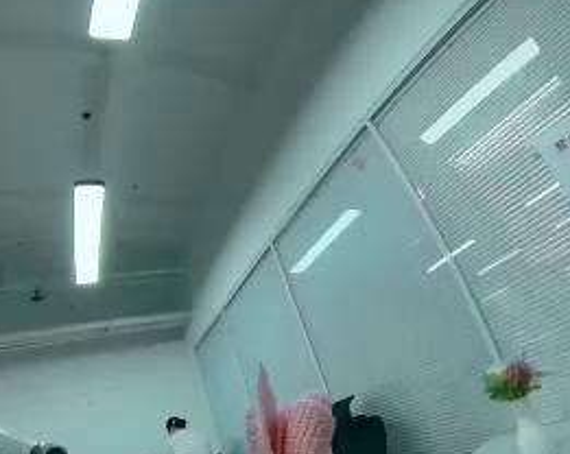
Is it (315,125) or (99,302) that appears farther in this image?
(99,302)

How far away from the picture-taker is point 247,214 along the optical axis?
9.433ft

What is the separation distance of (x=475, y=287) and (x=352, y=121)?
3.773ft

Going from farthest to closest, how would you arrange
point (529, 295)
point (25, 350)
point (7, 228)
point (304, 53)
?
point (25, 350) → point (7, 228) → point (304, 53) → point (529, 295)

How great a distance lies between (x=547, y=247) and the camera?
1.074 meters

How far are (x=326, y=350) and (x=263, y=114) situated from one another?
1.889m

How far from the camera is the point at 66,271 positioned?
3.513 meters

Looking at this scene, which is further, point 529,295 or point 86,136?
point 86,136

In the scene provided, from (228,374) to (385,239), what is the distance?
92.46 inches

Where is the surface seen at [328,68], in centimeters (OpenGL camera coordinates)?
(26.7, 102.1, -217.5)

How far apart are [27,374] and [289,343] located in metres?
3.252

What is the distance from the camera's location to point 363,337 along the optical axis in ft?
5.794

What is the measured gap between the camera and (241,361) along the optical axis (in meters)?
2.933

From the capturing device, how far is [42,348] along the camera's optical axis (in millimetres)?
3317

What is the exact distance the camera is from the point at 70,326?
3.069m

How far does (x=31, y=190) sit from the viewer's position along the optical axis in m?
2.706

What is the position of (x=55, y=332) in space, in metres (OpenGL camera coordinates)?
(-2.464, -0.954, -3.001)

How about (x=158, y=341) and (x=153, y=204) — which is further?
(x=158, y=341)

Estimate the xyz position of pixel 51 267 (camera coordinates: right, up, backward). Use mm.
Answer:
(-2657, -289, -3378)

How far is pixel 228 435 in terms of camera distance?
10.322 ft

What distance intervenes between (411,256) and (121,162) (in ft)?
8.429

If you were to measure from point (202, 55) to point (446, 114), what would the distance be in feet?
6.049

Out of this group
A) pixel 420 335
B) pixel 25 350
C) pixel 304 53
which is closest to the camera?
pixel 420 335
